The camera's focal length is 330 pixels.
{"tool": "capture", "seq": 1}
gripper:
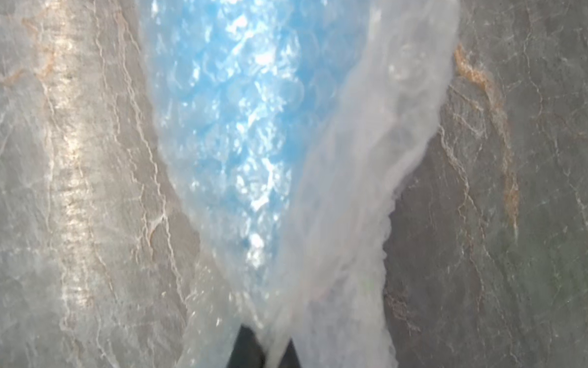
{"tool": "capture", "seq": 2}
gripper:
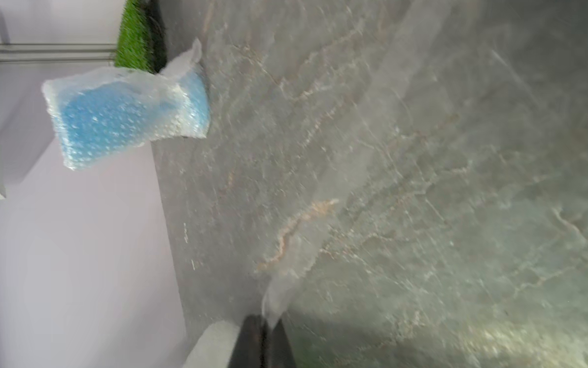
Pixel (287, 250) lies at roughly 32.2 cm from the camera.
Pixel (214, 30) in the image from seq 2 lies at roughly 36.3 cm from the camera.
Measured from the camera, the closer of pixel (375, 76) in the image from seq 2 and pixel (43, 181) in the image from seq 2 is pixel (375, 76) in the image from seq 2.
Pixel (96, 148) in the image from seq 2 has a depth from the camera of 33.5 cm.
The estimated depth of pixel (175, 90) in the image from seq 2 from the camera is 38.1 cm.
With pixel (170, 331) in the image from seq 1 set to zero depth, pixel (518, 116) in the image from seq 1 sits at 3.9 cm.
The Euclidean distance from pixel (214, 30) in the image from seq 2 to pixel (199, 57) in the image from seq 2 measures 3.9 cm.
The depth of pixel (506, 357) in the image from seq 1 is 23.9 cm.
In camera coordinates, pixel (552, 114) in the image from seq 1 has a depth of 22.0 cm.
